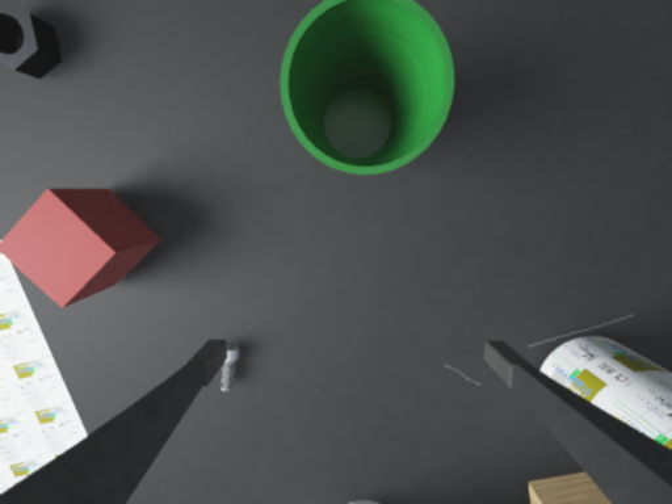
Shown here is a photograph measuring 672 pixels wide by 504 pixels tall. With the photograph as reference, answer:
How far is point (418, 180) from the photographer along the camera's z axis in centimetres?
21.3

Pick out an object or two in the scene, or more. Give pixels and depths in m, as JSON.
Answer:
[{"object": "nut", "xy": [36, 46], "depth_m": 0.186}, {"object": "bolt", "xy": [230, 366], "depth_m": 0.229}, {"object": "block", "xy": [78, 243], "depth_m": 0.177}, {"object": "can", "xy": [616, 382], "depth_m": 0.183}, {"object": "cup", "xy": [366, 83], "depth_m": 0.192}]

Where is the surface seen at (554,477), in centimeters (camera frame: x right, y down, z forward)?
(16.5, 17.0, 25.2)

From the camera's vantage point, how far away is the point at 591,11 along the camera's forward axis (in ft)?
0.634

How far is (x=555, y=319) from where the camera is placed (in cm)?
22.9

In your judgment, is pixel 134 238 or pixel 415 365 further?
pixel 415 365

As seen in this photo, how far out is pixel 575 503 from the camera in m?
0.230

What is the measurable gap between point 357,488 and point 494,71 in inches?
12.04

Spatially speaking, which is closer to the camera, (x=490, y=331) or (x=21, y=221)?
(x=21, y=221)

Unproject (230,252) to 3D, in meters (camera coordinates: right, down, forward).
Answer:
(-0.071, 0.000, 0.224)

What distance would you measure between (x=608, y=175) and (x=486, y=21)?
0.397 feet

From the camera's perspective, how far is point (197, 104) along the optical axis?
206 millimetres

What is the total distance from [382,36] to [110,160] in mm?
181

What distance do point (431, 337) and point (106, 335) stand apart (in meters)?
0.228

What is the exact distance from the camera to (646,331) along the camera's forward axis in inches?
9.02

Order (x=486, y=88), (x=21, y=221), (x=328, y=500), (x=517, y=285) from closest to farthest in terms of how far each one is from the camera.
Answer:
(x=21, y=221)
(x=486, y=88)
(x=517, y=285)
(x=328, y=500)

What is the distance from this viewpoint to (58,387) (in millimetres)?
1304

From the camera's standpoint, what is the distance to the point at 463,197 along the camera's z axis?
21.4 cm
